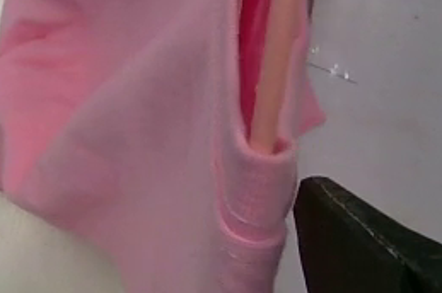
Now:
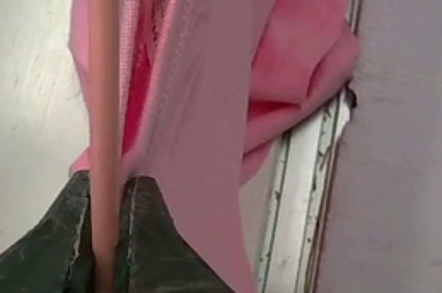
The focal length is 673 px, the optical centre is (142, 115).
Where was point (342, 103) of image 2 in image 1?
hidden
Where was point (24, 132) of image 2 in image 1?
out of view
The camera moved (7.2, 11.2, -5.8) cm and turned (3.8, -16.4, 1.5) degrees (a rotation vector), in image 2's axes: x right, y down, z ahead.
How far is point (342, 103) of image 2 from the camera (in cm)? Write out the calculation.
Match in image 1: hidden, so can't triangulate
Depth by eye ~ 46.3 cm
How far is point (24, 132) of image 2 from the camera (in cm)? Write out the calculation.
Match in image 1: out of view, so can't triangulate
Depth by eye ~ 51.9 cm
